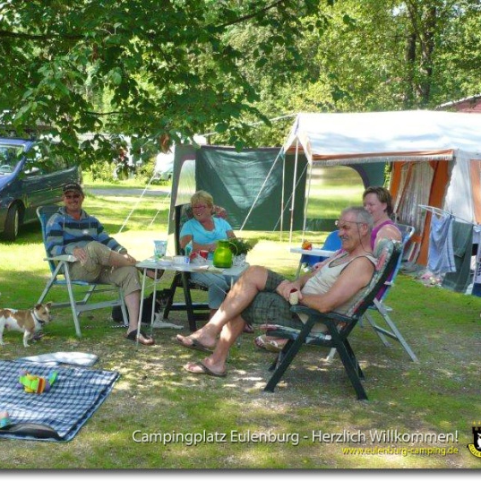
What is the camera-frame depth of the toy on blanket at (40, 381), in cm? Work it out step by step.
Edges: (18, 380), (57, 378)
True size parallel to the image plane ≈ 24.7 cm
Size in the image = √((57 − 18)² + (380 − 378)²) = 39 px
Focal length ≈ 760 px
Depth = focal length × true size / size in the image = 760 × 24.7 / 39 = 481.3 cm
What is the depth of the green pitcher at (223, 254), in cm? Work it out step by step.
Edges: (223, 240), (223, 268)
True size parallel to the image plane ≈ 21.7 cm
Size in the image = 268 − 240 = 28 px
Depth = focal length × true size / size in the image = 760 × 21.7 / 28 = 589.0 cm
